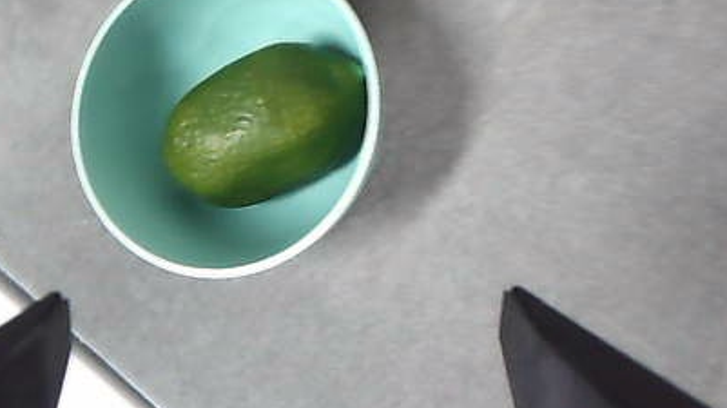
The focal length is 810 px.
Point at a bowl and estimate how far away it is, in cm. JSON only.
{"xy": [124, 69], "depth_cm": 32.6}
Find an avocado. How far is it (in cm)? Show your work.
Pixel: (265, 126)
Edges: (236, 60), (299, 187)
Apparent span = sqrt((299 - 236)^2 + (187 - 60)^2) = 142 px
Real span ≈ 5.3 cm
Depth = focal length * real span / apparent span = 810 * 5.3 / 142 = 30.2 cm
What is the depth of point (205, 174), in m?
0.30
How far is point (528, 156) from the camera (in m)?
0.31
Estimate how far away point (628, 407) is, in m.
0.09
